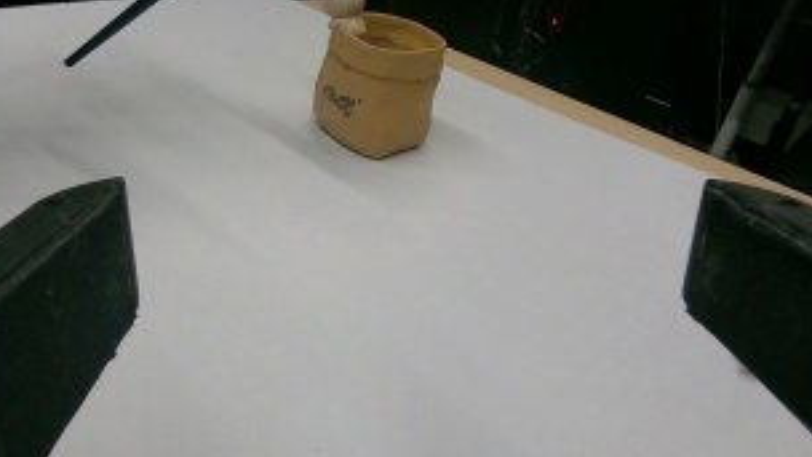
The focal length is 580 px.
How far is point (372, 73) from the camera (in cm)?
36.0
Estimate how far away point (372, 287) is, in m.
0.280
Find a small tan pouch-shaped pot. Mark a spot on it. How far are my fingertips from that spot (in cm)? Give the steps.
Where the fingertips would meet: pixel (405, 196), depth ≈ 11.2 cm
Small tan pouch-shaped pot: pixel (383, 65), depth ≈ 35.6 cm
Forward = object depth - fingertip depth = 35.6 - 11.2 = 24.4 cm
Right of the fingertips ≈ 0.6 cm
Down from the fingertips ≈ -6.6 cm
Total distance = √(forward² + right² + down²) = √(24.4² + 0.6² + (-6.6)²) = 25.3 cm
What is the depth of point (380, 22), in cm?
40.9
